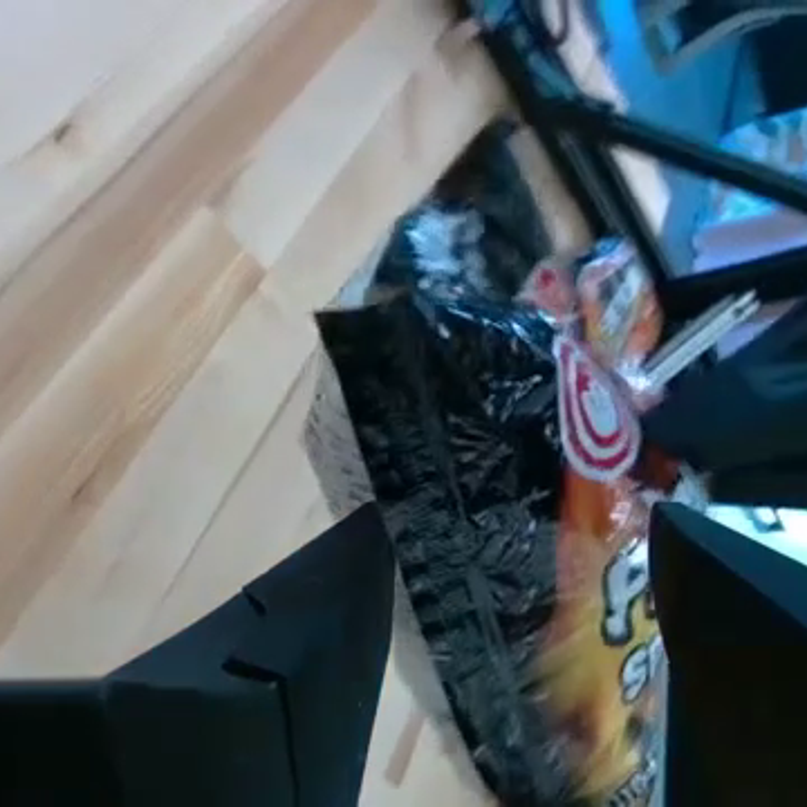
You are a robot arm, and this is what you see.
Could you estimate how far the dark Maruchan packet is from the fingertips of the gripper? Reply in plain English.
=> Straight-line range from the fingertips to the dark Maruchan packet: 12 millimetres.
